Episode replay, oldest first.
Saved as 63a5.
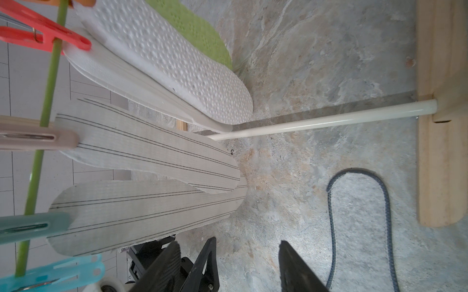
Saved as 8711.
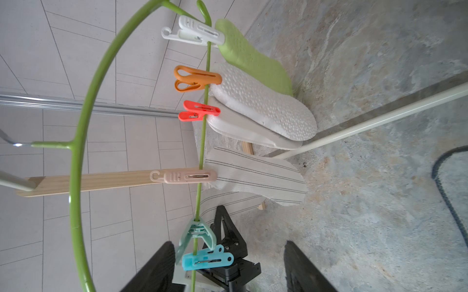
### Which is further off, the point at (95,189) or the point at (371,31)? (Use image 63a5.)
point at (371,31)

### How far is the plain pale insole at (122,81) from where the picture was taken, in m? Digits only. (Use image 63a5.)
0.15

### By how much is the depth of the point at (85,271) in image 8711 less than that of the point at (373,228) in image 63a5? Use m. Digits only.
0.09

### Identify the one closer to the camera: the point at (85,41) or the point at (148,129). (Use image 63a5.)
point at (85,41)

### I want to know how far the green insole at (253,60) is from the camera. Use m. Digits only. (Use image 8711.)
0.26

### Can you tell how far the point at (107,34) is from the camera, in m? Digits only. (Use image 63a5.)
0.13

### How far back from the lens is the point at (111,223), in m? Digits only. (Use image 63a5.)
0.14

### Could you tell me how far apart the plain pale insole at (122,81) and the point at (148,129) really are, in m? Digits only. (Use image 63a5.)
0.04

